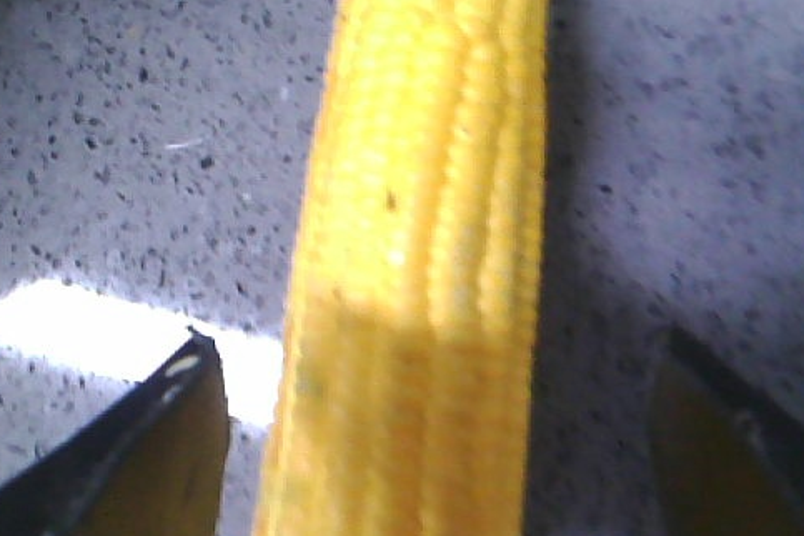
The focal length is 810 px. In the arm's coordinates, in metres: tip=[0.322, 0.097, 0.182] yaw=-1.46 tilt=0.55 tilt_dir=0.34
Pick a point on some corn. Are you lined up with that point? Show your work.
Corn: at (420, 220)
Going straight down, the gripper lands at: (455, 376)
Offset right in the picture: about -0.004 m
Offset up in the picture: about 0.027 m
Picture right, in the arm's axes = (cos(yaw), sin(yaw)) = (cos(-1.46), sin(-1.46)) = (0.111, -0.994)
Picture up, in the arm's axes = (-sin(yaw), cos(yaw)) = (0.994, 0.111)
Move = offset right * picture right + offset up * picture up = -0.004 * (0.111, -0.994) + 0.027 * (0.994, 0.111) = (0.026, 0.007) m
Target = tip + move = (0.322, 0.097) + (0.026, 0.007) = (0.348, 0.104) m
Length of the move = sqrt(0.026^2 + 0.007^2) = 0.027 m
Lined up (within 0.02 m)? 0.027 >= 0.02, so no
